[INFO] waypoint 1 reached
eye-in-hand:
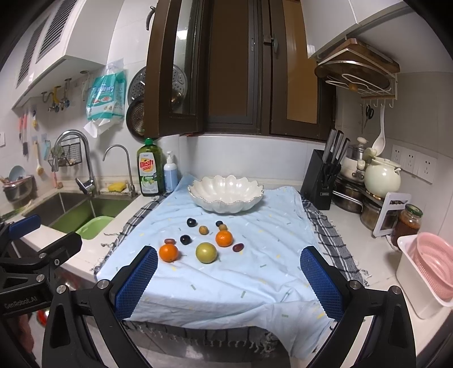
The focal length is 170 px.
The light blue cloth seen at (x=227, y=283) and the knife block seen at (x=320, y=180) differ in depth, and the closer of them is the light blue cloth.
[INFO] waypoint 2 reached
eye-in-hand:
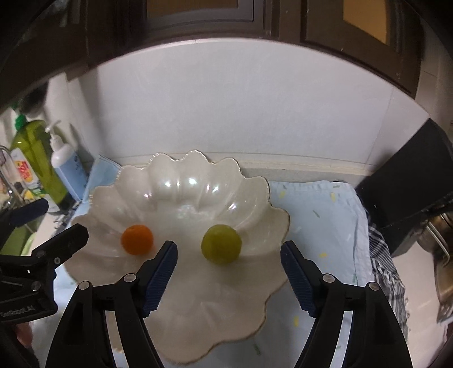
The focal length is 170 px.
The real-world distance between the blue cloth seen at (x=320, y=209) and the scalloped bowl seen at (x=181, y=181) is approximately 23.6 centimeters.
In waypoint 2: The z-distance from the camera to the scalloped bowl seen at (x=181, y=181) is 27.9 centimeters.
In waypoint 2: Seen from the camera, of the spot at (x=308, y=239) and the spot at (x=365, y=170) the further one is the spot at (x=365, y=170).
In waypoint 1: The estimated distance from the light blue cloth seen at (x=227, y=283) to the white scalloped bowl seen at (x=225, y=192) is 47.7 centimeters.
